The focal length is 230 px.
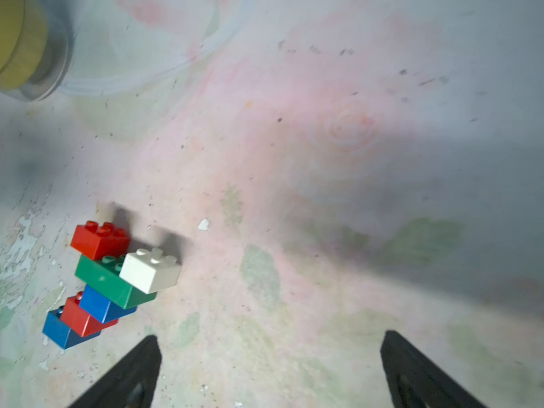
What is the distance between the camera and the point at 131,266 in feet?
0.59

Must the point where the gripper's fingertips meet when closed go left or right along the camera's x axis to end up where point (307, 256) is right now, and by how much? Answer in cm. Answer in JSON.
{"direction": "right", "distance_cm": 3.0}

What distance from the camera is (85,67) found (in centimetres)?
27.1

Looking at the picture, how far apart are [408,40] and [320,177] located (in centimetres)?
11.4

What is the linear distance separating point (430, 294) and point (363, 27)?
192 mm

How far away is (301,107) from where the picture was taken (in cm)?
19.3

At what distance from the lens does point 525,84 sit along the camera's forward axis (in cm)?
15.5

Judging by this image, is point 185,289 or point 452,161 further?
point 185,289

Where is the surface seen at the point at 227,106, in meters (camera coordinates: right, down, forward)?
(-0.041, -0.084, 0.212)

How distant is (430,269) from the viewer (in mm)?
156

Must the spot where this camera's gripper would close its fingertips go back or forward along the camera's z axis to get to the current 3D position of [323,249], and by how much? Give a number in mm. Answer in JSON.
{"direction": "forward", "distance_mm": 81}

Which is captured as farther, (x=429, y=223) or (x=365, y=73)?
(x=365, y=73)

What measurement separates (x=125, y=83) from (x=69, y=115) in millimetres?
89

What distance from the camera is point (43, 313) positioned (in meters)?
0.25

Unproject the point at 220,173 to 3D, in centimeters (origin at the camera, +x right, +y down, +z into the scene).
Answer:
(-4.7, -2.5, 20.6)

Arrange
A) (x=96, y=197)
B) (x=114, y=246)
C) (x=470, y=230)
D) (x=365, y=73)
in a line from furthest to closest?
(x=96, y=197)
(x=114, y=246)
(x=365, y=73)
(x=470, y=230)

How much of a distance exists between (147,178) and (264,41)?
16.5cm

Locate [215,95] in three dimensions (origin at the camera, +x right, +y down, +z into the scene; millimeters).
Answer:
(-54, -95, 217)

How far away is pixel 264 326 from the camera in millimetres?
179

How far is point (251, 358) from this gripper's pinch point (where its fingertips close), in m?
0.11

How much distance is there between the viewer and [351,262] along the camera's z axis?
0.17 metres

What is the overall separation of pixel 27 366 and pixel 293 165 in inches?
14.09

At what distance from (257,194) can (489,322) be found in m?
0.17

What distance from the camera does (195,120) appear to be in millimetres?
220

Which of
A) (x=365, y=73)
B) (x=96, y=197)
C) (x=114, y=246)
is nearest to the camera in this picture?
(x=365, y=73)

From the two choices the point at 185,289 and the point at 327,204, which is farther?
the point at 185,289

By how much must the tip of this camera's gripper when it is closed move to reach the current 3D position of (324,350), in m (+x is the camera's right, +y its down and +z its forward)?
(0.041, 0.047, 0.072)
